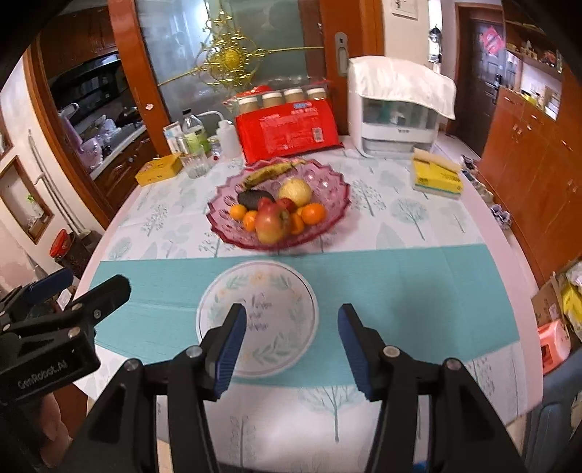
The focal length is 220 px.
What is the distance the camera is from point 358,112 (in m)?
0.475

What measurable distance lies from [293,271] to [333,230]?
0.391 feet

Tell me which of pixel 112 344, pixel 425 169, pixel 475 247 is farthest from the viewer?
pixel 425 169

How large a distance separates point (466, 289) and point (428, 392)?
14.22 inches

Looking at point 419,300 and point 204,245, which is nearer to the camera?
point 419,300

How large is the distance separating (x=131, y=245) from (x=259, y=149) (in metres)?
0.436

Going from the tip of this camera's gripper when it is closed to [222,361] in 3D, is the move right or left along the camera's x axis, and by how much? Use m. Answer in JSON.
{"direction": "left", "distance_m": 0.029}

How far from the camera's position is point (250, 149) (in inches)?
22.20

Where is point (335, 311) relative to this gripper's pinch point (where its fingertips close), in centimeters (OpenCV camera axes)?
(6.6, 5.8, 19.9)

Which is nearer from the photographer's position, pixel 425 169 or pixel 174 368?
pixel 174 368

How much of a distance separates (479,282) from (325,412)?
1.177ft

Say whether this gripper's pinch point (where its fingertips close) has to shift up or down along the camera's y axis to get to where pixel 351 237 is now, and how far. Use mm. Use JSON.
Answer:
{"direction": "up", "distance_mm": 61}

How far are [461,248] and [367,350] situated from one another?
0.427 metres

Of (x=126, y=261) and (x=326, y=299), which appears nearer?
(x=326, y=299)

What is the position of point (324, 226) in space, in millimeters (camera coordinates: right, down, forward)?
(55, -40, 372)

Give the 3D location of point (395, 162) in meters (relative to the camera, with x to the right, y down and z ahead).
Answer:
(0.301, -0.254, 0.558)

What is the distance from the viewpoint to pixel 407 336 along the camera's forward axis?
0.285m

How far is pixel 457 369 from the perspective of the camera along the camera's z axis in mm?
58

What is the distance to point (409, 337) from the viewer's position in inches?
11.14

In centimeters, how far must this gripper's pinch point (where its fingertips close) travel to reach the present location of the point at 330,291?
23.1

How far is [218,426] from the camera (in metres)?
0.231

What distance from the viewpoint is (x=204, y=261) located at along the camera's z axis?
417mm

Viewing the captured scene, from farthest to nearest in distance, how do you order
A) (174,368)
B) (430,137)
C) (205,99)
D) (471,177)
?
(471,177), (205,99), (430,137), (174,368)

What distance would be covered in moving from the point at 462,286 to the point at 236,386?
414 millimetres

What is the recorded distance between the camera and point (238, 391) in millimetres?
266

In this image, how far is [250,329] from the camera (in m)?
0.325

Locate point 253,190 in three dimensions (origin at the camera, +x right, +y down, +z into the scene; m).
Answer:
(-0.078, -0.120, 0.436)
